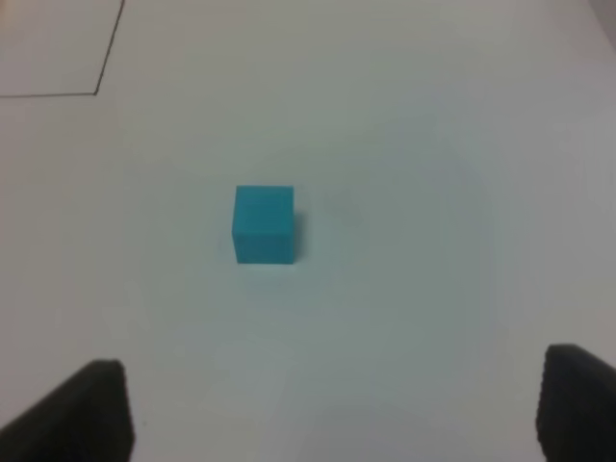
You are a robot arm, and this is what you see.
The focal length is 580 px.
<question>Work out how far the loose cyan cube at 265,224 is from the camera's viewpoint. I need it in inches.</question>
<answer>14.1 in</answer>
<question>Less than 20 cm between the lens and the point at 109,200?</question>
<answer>no</answer>
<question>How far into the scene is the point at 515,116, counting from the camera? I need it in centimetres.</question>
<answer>47.7 cm</answer>
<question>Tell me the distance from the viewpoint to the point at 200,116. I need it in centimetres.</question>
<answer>48.8 cm</answer>
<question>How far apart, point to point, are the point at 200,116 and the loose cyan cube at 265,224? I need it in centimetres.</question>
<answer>17.2 cm</answer>
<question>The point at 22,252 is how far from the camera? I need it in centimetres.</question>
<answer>40.1 cm</answer>
